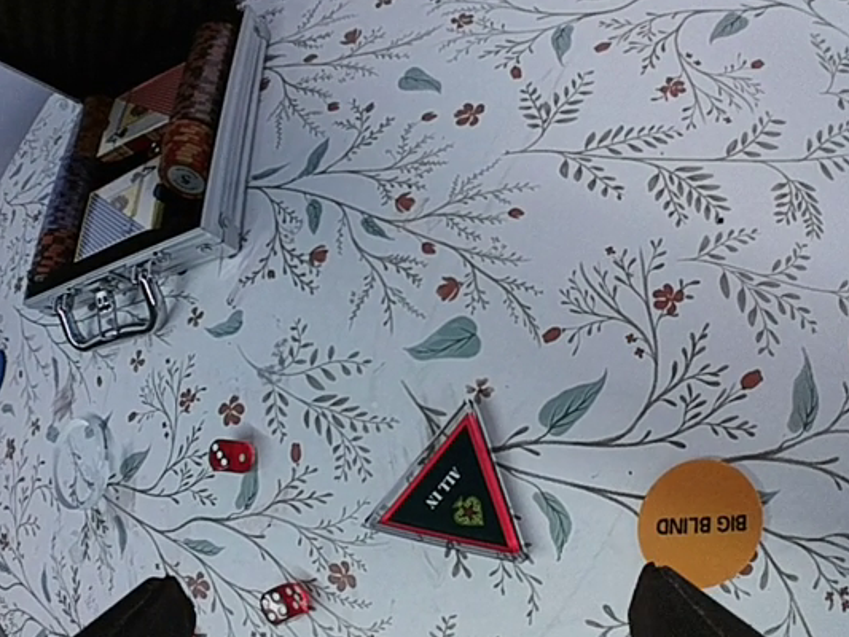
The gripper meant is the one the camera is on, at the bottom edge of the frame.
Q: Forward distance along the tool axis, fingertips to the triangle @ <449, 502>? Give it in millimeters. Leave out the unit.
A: 100
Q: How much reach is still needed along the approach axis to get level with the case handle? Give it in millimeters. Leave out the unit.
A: 230
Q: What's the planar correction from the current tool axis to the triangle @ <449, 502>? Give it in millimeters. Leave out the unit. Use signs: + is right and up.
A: (19, -64)
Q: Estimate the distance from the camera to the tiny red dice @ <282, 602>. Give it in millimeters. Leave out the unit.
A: 214
